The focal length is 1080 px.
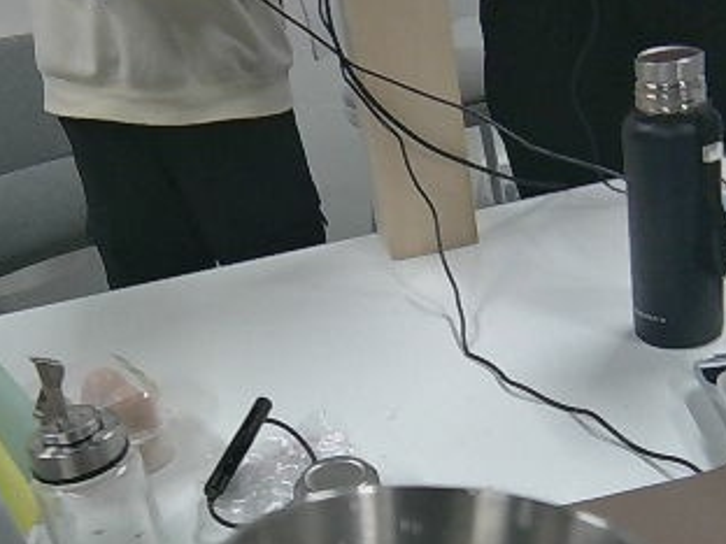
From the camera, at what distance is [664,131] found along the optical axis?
80.2 cm

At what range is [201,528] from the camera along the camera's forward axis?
73.3 cm

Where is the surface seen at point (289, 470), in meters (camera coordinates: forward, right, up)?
(0.781, -0.054, -0.145)

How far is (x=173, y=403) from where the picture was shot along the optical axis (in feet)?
3.00

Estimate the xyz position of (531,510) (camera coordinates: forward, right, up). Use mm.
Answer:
(238, 37, -53)

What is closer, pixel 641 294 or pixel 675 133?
pixel 675 133

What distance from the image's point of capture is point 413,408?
850mm

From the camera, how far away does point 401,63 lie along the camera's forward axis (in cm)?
104.8

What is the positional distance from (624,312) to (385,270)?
263mm

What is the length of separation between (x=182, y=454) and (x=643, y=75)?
448 mm

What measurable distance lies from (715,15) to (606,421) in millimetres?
867

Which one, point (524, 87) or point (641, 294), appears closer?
point (641, 294)

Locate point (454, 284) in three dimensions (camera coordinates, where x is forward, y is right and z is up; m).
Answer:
(1.045, 0.088, -0.013)

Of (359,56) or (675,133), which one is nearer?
(675,133)

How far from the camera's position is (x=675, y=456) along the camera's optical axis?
0.73 metres

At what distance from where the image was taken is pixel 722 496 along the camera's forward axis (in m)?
0.52

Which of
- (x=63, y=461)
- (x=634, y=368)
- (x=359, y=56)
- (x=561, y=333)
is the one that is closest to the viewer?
(x=63, y=461)

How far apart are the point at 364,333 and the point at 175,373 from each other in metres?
0.17

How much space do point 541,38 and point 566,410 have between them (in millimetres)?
807

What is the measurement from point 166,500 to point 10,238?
138.3 centimetres

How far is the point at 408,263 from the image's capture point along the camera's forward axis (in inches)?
43.75

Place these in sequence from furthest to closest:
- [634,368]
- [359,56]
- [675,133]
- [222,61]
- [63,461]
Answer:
1. [222,61]
2. [359,56]
3. [634,368]
4. [675,133]
5. [63,461]

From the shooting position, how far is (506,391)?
85.0cm
